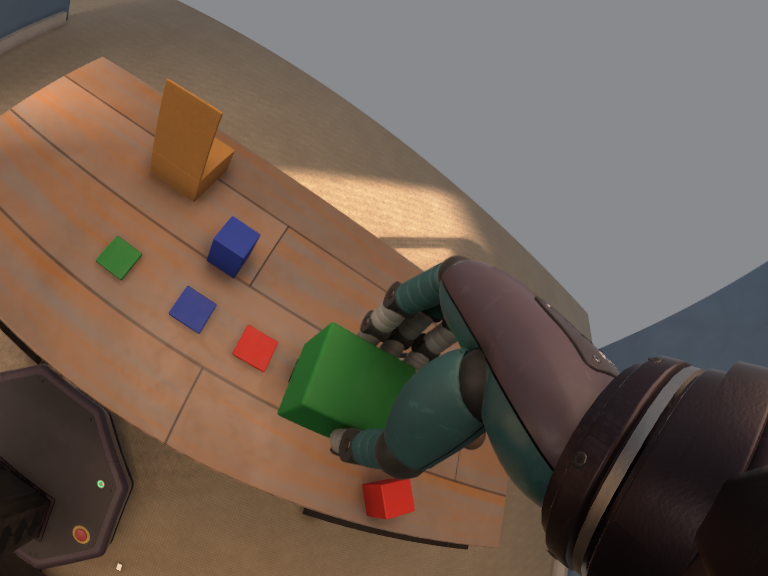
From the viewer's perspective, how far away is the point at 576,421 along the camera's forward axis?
0.064m

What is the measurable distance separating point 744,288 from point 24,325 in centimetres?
308.2

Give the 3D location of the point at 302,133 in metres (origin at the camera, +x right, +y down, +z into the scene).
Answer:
(-0.499, -0.946, 1.926)

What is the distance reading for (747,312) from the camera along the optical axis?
132.9cm

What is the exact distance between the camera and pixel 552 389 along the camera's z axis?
0.072 m

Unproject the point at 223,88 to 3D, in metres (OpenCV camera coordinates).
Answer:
(-0.980, -1.218, 1.702)

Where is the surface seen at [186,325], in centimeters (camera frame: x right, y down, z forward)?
(-25.3, 4.8, 39.0)

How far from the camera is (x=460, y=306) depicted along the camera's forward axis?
0.374ft

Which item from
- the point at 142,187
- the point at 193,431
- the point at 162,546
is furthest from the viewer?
the point at 162,546

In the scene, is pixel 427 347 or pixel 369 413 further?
pixel 427 347

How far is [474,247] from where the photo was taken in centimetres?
248.0

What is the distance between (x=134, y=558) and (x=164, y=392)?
90.3 centimetres

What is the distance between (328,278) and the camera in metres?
0.567

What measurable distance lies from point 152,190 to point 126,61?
1.910 m

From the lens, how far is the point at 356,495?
421 millimetres

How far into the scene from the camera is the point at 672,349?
1.770 meters

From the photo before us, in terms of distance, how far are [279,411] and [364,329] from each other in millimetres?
67

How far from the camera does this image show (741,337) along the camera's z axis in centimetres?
131.4

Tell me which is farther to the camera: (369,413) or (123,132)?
(123,132)

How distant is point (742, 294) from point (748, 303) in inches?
3.45

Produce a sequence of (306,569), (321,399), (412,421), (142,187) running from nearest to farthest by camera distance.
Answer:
(412,421) < (321,399) < (142,187) < (306,569)

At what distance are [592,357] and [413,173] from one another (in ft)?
8.299
